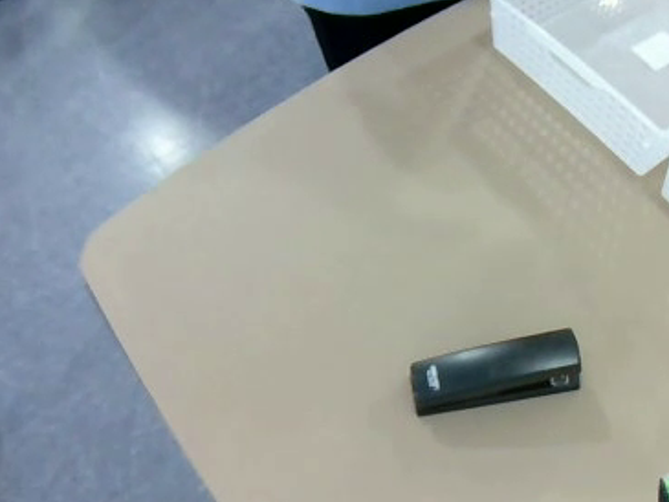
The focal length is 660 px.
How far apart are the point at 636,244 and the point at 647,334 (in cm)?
7.8

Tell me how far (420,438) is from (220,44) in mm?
1791

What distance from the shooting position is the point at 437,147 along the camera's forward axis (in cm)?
56.2

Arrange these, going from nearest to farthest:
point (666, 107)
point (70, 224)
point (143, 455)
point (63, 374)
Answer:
1. point (666, 107)
2. point (143, 455)
3. point (63, 374)
4. point (70, 224)

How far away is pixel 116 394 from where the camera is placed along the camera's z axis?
4.929 ft

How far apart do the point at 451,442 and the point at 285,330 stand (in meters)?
0.151

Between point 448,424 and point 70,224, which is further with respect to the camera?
point 70,224

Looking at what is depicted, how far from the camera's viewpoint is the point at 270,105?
6.089 feet

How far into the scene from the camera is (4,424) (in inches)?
59.32

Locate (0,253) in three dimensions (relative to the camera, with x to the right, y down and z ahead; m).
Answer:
(-0.968, -0.013, 1.765)

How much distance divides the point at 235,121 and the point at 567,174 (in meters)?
1.430

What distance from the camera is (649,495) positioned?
15.82 inches

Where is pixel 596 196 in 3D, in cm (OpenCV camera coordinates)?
(21.4, -4.8, 51.8)

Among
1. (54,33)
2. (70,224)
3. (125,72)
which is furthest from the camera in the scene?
(54,33)

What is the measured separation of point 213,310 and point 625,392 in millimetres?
321

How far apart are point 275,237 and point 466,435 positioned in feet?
0.723

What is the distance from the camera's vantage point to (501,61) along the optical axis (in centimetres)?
59.9

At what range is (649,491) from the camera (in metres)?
0.403

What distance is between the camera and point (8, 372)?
5.173ft

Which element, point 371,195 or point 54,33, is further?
point 54,33

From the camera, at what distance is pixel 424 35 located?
628 mm

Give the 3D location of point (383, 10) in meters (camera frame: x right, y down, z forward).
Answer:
(0.051, -0.279, 0.734)

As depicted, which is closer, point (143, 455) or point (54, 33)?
point (143, 455)
